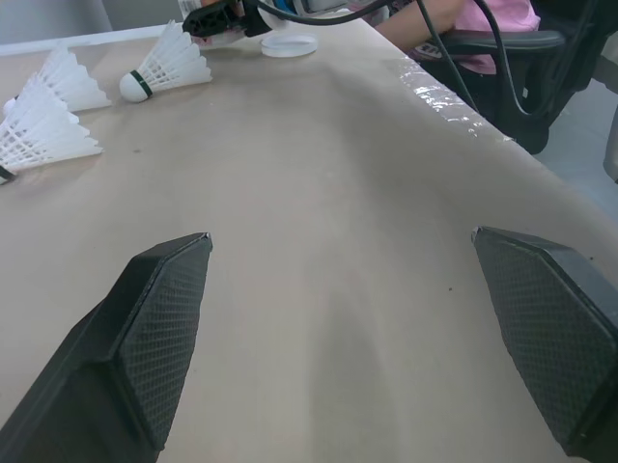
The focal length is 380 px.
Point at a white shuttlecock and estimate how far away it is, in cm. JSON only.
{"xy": [40, 135], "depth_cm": 25.0}
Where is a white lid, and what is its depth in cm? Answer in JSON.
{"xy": [280, 45], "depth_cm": 45.6}
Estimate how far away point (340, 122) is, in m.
0.307
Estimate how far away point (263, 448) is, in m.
0.120
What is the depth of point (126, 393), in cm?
5.8
